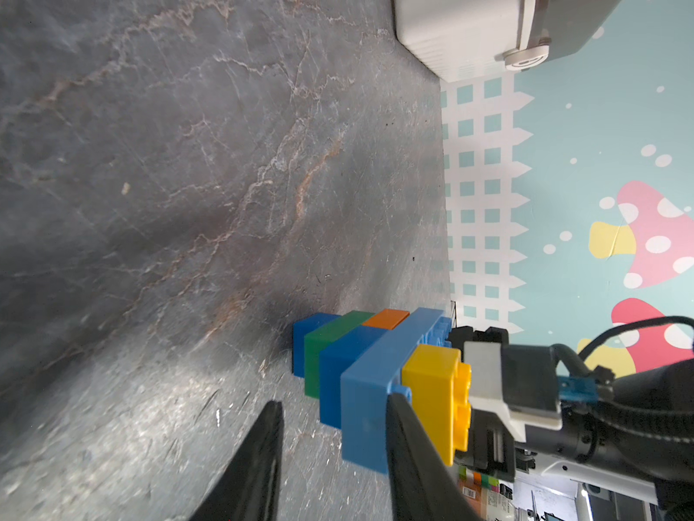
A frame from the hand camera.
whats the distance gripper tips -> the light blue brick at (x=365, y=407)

0.5 inches

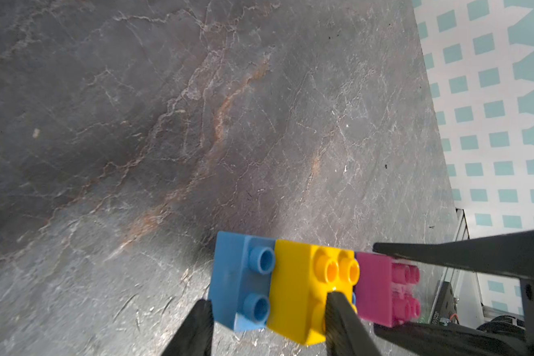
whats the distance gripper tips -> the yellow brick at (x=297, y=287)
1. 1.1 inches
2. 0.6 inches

2

